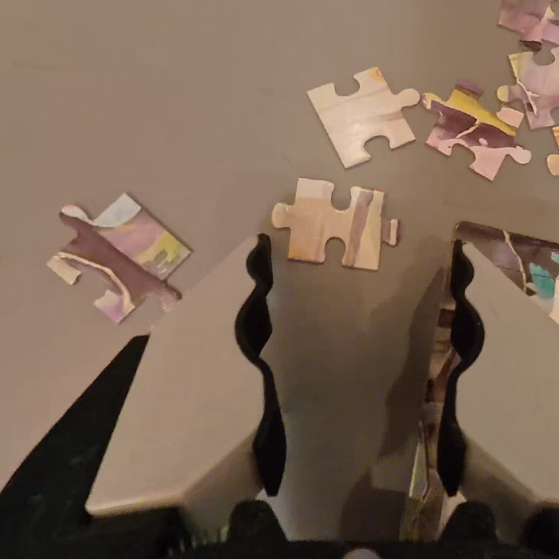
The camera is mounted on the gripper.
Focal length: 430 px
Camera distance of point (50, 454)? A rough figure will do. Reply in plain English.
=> Close to 3 inches.
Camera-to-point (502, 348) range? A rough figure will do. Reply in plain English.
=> About 3 inches.
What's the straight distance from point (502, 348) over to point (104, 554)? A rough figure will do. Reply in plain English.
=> I get 3 inches.
